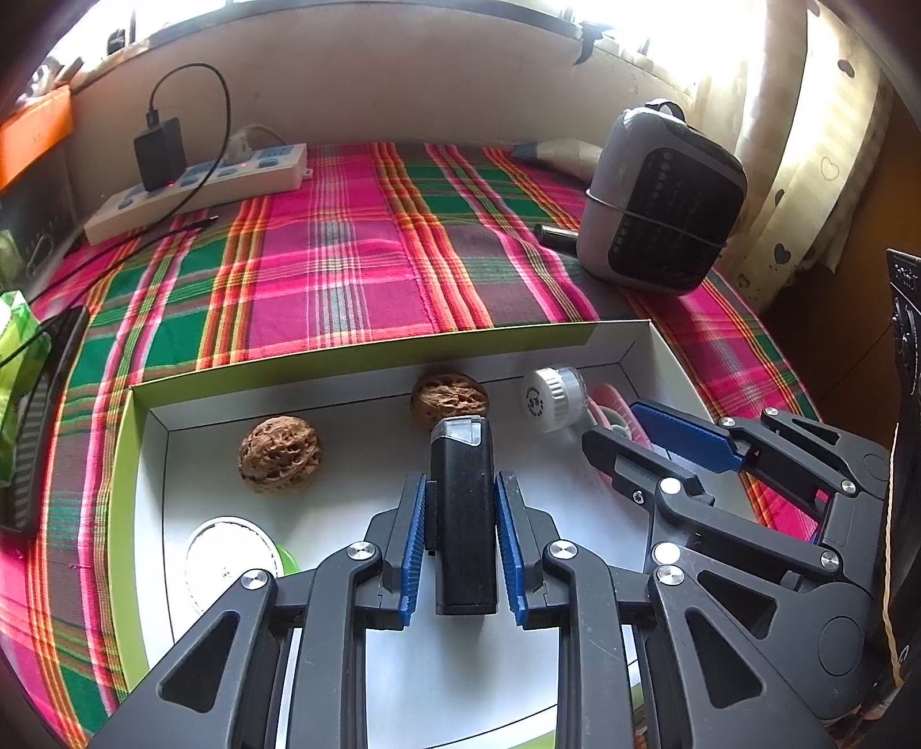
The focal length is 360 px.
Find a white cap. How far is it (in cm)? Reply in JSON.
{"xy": [554, 398], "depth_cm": 13.4}
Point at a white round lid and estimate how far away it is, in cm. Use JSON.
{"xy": [225, 547], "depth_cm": 7.7}
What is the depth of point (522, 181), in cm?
33.1
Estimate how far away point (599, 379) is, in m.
0.18
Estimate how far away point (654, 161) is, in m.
0.15
